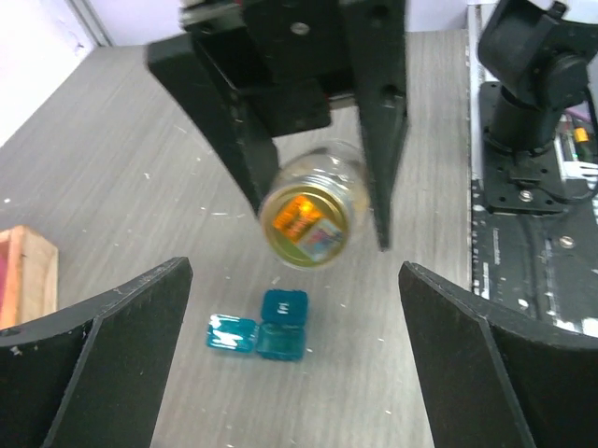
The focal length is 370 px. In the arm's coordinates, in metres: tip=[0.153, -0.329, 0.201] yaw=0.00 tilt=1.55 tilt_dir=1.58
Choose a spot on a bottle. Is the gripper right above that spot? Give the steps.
Bottle: pixel (314, 209)
Where the gripper would land: (342, 385)
Error right in the picture: about 0.011 m, after correcting for the viewing angle (in raw pixels, the point is left of the landing spot)
Error up in the picture: about 0.017 m
Picture right, in the arm's axes = (cos(yaw), sin(yaw)) = (cos(0.00), sin(0.00)) = (1.000, 0.000)
Picture up, in the arm's axes = (-sin(yaw), cos(yaw)) = (0.000, 1.000)
Move = error right * picture right + error up * picture up = 0.011 * (1.000, 0.000) + 0.017 * (0.000, 1.000) = (0.011, 0.017) m
Target = tip + move = (0.153, -0.329) + (0.011, 0.017) = (0.164, -0.312) m
Length of the move = sqrt(0.011^2 + 0.017^2) = 0.02025 m
Lined up (within 0.02 m)? 0.02025 >= 0.02, so no
